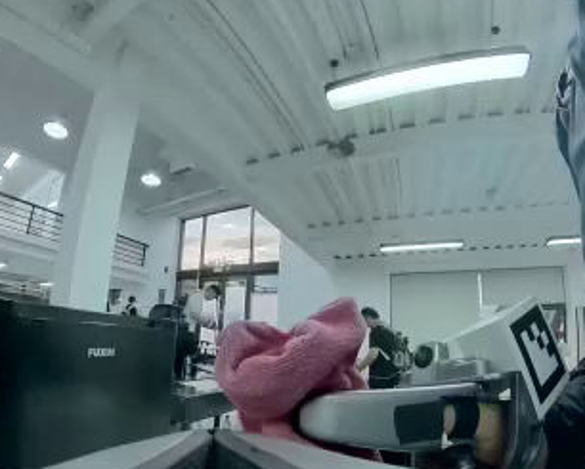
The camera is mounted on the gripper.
Using depth, how far is the fridge at (39, 379) from pixel (138, 81)? A rough figure will do.
6 ft
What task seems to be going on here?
Handling a pink cloth with a gripper
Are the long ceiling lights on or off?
The long ceiling lights are on.
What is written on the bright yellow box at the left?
The box at the left is black rather than yellow, and it says FUXIN.
Measure how far pixel (136, 102) and pixel (226, 364) are from each other. A rough figure will do.
6 ft
How far is it from the cloth at (287, 364) over to pixel (125, 48)? A rough figure will do.
7 ft
